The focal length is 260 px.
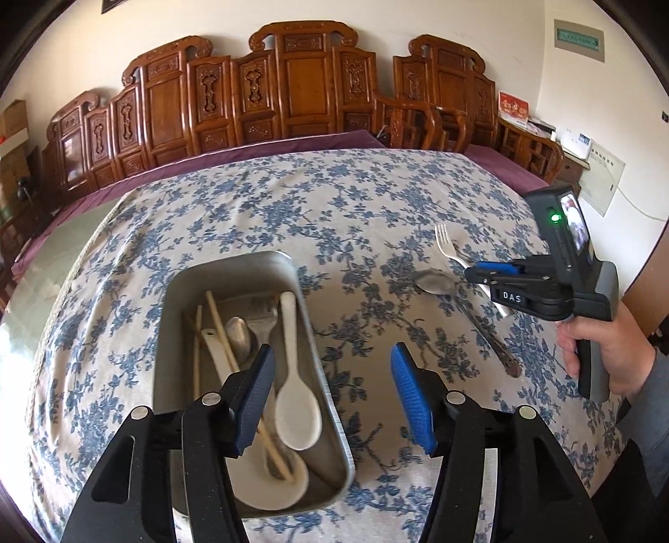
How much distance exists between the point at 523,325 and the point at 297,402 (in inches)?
10.07

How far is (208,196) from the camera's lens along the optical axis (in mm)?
430

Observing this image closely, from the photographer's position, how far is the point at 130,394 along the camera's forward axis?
17.6 centimetres

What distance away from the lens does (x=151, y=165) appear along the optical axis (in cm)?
96.7

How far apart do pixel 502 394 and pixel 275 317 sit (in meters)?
0.227

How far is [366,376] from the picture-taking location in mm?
206

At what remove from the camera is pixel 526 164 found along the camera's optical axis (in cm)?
99.9

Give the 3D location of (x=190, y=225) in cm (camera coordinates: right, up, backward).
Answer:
(-23.4, 9.6, -36.3)

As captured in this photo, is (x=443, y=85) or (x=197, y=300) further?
(x=443, y=85)

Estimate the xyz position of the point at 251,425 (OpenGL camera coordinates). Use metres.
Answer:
(-0.029, -0.050, -0.078)

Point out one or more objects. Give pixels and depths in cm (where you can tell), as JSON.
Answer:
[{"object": "white spoon", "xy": [292, 393], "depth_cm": 18.4}, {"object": "white fork", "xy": [445, 247], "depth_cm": 32.5}, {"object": "floral tablecloth", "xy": [259, 213], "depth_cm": 37.9}, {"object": "metal tray", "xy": [330, 421]}, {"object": "metal spoon", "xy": [435, 282], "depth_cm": 27.7}]

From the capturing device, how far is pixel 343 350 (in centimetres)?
22.4

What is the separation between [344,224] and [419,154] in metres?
0.421

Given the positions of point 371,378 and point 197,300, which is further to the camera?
point 197,300

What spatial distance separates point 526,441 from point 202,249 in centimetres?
36.8

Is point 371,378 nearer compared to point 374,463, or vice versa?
point 374,463

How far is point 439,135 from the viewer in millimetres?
675

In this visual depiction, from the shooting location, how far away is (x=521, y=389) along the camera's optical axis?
0.609 ft
